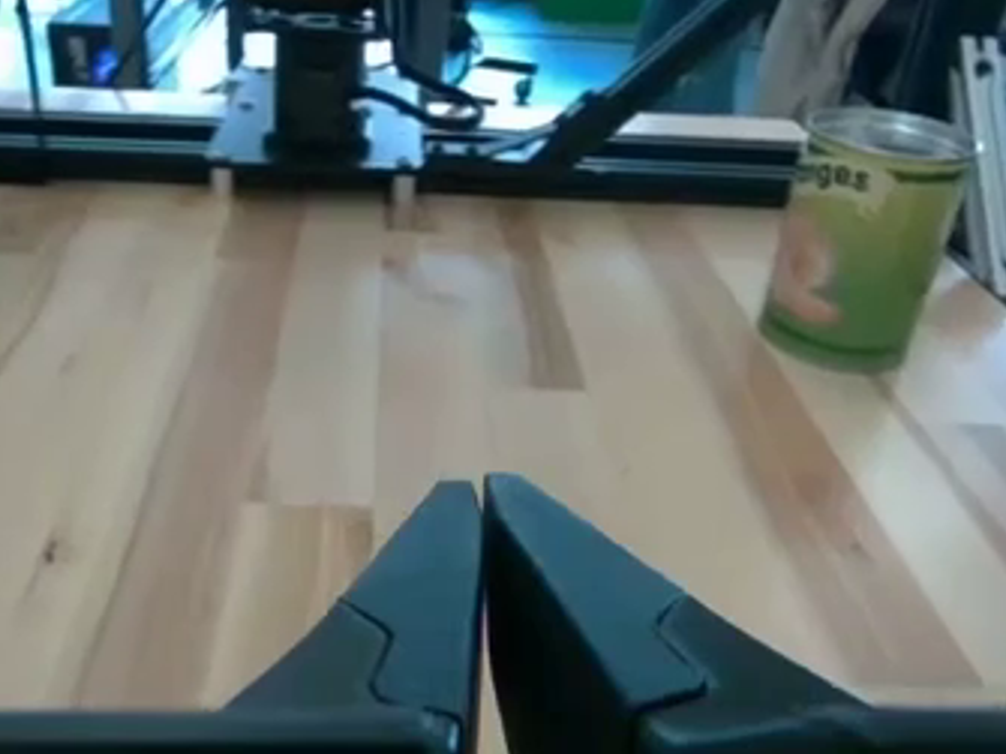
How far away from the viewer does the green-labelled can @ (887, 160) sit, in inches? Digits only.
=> 15
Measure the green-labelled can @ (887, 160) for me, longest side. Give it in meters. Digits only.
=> 0.11
